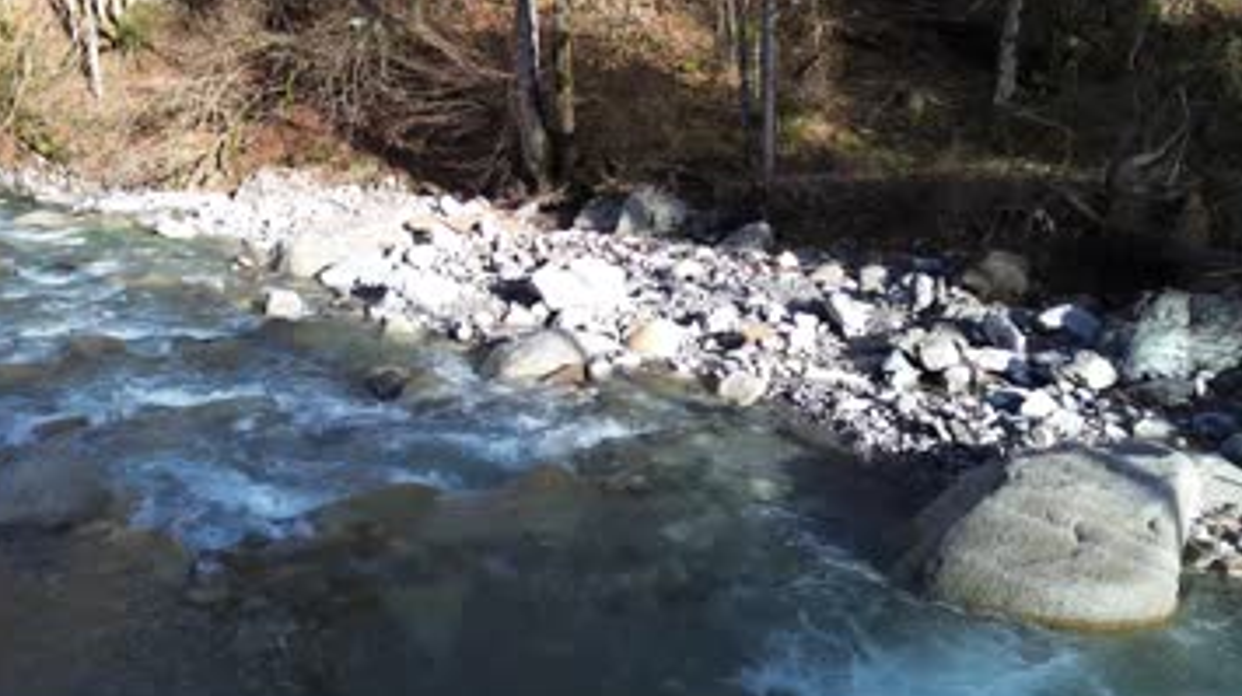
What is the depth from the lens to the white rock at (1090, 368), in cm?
896.5
